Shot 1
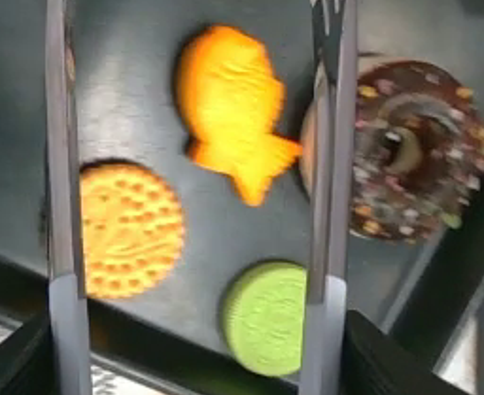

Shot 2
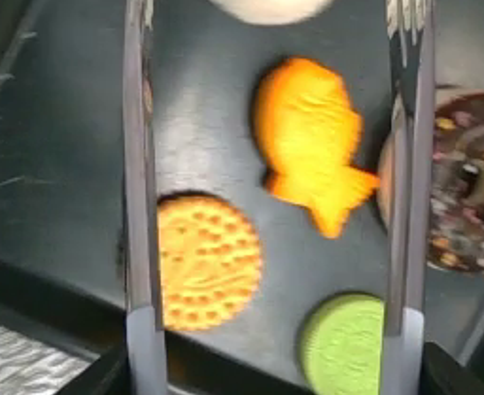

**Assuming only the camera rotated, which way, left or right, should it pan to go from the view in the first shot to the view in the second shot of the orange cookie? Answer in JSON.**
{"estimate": "left"}

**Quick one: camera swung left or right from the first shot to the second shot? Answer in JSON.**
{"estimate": "left"}

